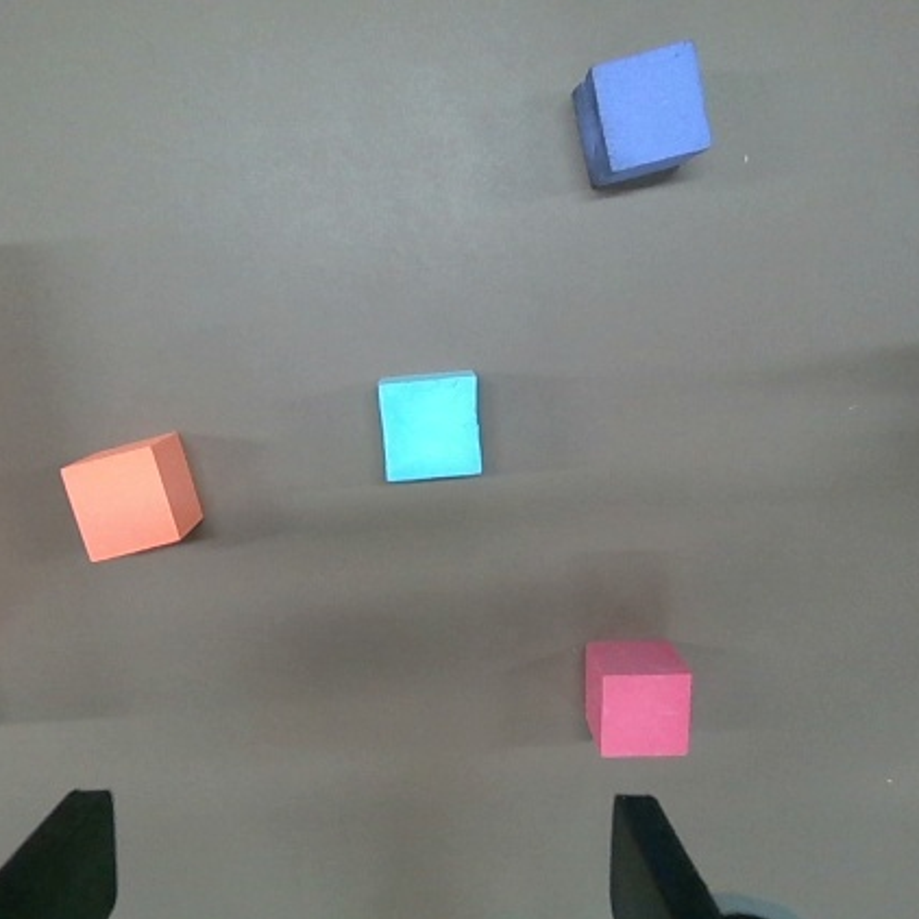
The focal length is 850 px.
**Scanning the image left to right, which of the orange cube near <133, 497> or the red cube near <636, 697> would the arm reach last?**
the red cube

**Where would the red cube near <636, 697> land, top or bottom, once the image is given a quarter-turn counterclockwise?**
top

**With pixel x growing to the right, is the x of the orange cube near <133, 497> minus the x of the free blue block near <434, 425> positive or negative?**
negative

**If pixel rows were numbered from the bottom of the photo upward, which of the red cube near <636, 697> or the orange cube near <133, 497> would sit on a higher-numbered row?**
the orange cube

